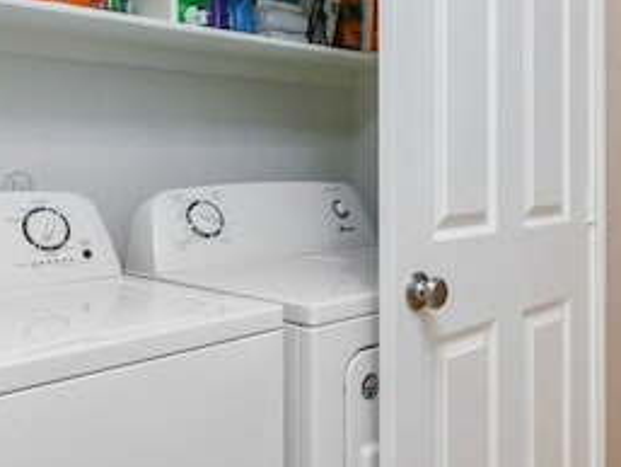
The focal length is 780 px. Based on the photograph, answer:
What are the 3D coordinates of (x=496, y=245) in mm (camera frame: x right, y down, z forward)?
(374, 22, 1536)

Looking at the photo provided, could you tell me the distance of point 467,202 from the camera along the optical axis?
57.6 inches

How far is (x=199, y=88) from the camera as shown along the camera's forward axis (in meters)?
1.94

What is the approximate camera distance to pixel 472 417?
1526 millimetres

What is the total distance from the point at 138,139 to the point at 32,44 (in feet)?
1.07

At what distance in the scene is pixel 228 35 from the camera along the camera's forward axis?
5.26 ft

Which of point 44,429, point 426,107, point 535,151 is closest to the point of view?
point 44,429

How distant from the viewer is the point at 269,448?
127 cm

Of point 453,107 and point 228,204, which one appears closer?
point 453,107

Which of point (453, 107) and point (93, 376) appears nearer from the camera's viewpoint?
point (93, 376)

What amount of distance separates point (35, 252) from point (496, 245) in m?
0.87

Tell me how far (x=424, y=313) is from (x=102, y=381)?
57 cm

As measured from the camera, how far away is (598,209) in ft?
6.11

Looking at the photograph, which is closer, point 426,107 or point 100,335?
point 100,335

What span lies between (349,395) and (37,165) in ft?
2.68

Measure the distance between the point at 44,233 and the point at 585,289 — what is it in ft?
3.97

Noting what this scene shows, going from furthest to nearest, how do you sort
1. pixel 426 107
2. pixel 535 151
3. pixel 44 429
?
1. pixel 535 151
2. pixel 426 107
3. pixel 44 429

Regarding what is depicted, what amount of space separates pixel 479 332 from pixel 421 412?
0.73 ft

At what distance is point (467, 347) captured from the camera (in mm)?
1506

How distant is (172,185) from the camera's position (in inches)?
75.0

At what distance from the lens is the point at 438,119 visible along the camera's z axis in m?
1.37

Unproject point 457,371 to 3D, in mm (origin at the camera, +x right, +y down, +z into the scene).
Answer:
(282, 255, 1484)

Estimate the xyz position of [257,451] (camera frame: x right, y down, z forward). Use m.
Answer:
(-0.07, 0.33, 1.25)
